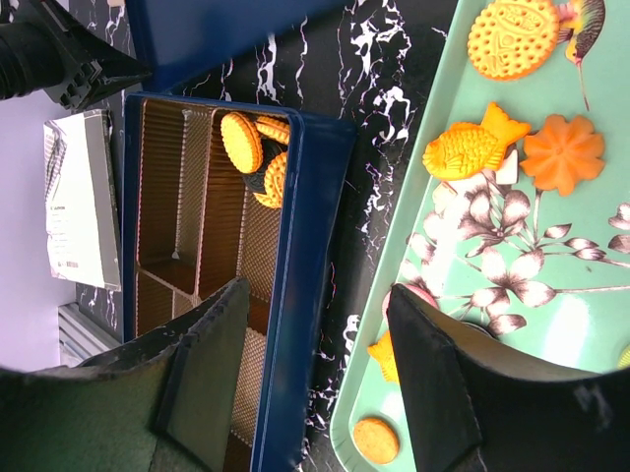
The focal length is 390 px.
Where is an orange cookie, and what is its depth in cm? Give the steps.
Location: (513, 38)
Edge pixels: (469, 40), (556, 40)
Apparent size = 556 - 469 = 87 px
True size ~ 4.6 cm
Distance = focal length * true size / apparent size = 390 * 4.6 / 87 = 20.6 cm
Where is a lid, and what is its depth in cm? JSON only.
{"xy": [187, 36], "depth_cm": 41.1}
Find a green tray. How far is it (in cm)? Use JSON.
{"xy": [578, 328], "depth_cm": 23.3}
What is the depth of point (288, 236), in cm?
27.4
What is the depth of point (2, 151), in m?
0.58
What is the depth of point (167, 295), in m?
0.45
